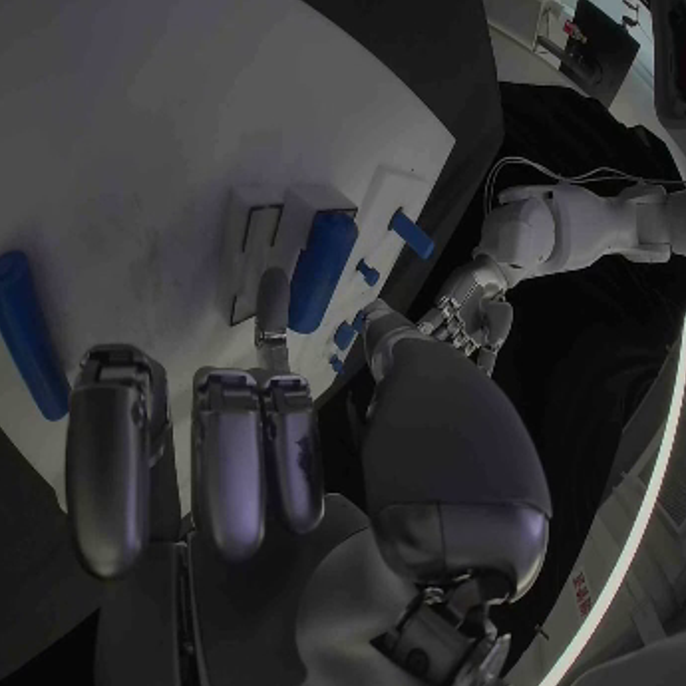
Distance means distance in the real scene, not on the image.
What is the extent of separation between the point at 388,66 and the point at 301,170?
0.073m

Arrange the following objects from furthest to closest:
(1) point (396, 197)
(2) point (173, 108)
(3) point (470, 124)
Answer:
(3) point (470, 124) → (1) point (396, 197) → (2) point (173, 108)

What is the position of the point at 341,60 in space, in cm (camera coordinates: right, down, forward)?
(0.1, -10.0, 9.3)

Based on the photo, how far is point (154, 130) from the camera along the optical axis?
0.056 meters

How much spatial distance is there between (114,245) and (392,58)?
154 mm

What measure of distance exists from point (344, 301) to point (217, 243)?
0.183m

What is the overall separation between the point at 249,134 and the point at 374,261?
0.204 m

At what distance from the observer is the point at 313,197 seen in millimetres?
123

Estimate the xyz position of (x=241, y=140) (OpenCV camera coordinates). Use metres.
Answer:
(-0.036, -0.060, 0.083)

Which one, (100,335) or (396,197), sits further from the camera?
(396,197)

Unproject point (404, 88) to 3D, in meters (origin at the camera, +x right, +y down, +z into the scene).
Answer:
(0.042, -0.130, 0.141)

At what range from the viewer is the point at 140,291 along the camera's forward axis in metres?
0.082

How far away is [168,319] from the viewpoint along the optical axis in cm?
10.1

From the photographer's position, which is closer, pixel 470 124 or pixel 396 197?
pixel 396 197

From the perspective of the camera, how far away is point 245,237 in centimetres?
10.3

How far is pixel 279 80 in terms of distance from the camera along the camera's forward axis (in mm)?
79

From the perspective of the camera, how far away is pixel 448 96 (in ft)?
0.637

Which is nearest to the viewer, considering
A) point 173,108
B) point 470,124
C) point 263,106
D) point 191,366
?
point 173,108

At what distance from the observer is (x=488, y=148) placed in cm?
44.2

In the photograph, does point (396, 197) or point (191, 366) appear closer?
point (191, 366)

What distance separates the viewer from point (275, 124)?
9.1 centimetres

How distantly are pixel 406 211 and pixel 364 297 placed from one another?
9.7 centimetres

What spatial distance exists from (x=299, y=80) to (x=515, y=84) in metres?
1.557
